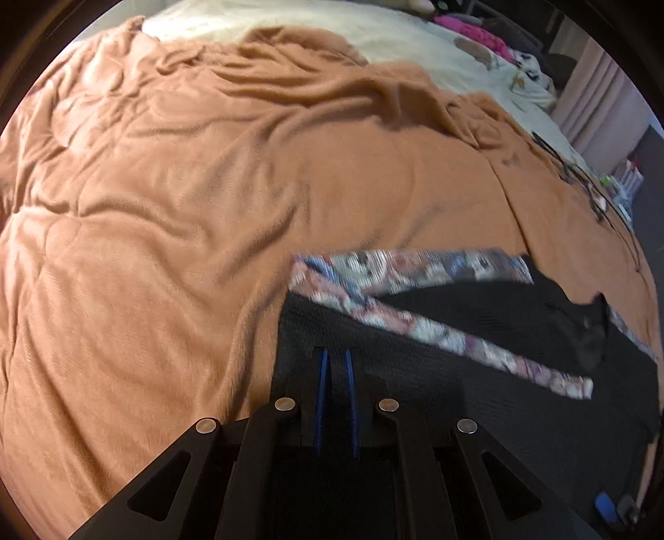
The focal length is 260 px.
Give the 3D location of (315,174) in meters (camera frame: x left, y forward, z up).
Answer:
(0.012, 0.151, 0.072)

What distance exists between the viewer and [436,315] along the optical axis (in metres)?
0.120

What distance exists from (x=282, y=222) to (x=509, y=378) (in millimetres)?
154

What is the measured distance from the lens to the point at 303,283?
0.122 metres

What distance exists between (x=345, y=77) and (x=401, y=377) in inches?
8.70

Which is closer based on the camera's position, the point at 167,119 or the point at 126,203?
the point at 126,203

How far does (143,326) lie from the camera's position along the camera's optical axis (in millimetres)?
102

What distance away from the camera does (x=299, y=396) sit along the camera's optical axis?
3.20 inches

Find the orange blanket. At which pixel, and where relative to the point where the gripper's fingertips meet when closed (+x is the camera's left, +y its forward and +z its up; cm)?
(186, 207), offset (9.0, 0.1, 8.4)

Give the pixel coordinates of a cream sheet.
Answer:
(290, 20)

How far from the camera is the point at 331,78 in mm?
165

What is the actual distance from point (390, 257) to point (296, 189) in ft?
0.227

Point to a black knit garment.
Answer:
(456,394)

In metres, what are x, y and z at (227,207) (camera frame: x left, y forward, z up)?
(0.063, 0.135, 0.047)

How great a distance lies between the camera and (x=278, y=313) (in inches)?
4.65

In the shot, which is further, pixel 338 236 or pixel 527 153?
pixel 527 153

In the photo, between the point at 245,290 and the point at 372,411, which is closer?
the point at 372,411

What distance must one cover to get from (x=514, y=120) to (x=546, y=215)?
0.266 metres

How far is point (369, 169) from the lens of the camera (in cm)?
16.1

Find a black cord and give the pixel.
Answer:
(581, 178)

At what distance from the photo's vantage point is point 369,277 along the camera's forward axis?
12.7cm
